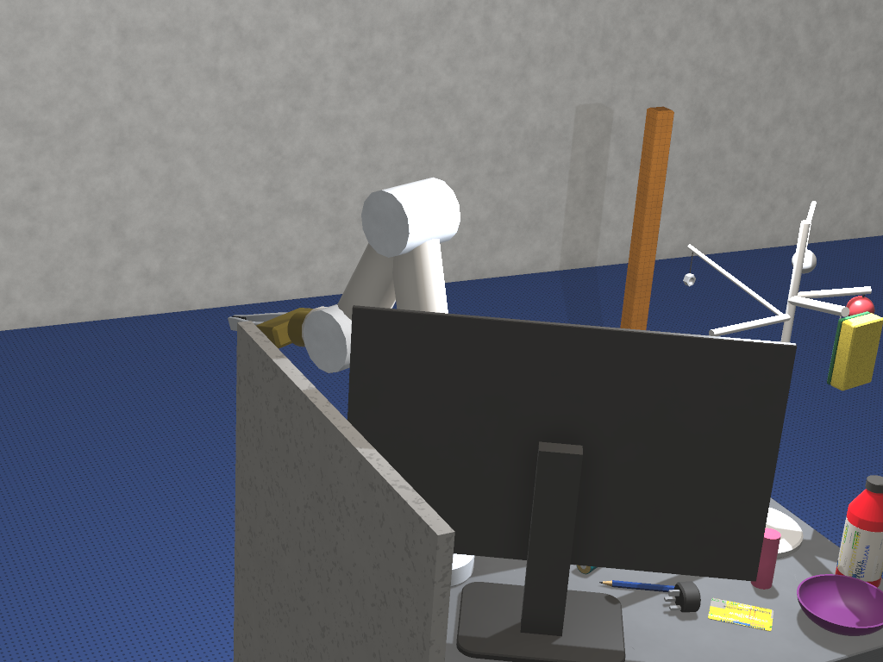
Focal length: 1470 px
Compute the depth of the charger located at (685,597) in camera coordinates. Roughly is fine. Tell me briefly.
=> Approximately 2.0 metres.
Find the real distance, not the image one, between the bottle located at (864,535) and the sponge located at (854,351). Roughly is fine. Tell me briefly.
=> I'd say 0.3 metres.
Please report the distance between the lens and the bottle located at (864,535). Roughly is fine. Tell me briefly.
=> Around 2.1 metres.
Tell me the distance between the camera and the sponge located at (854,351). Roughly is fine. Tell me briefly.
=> The depth is 2.0 metres.
